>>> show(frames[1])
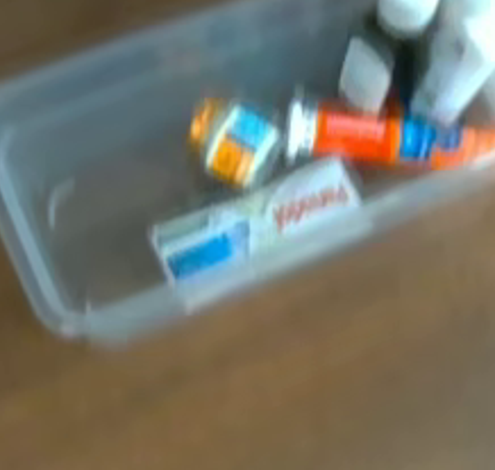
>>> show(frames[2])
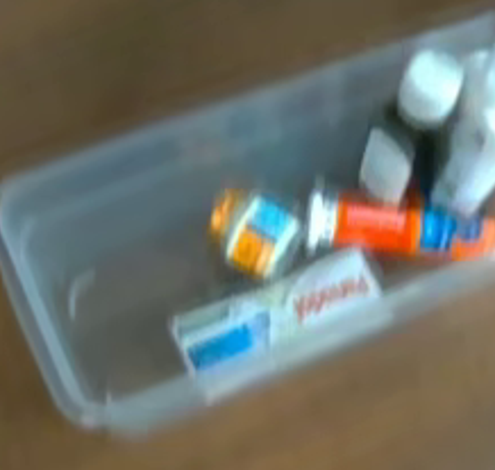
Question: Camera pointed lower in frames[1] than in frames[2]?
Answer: yes

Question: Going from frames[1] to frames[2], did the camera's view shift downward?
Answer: no

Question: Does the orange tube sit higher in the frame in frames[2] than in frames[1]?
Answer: no

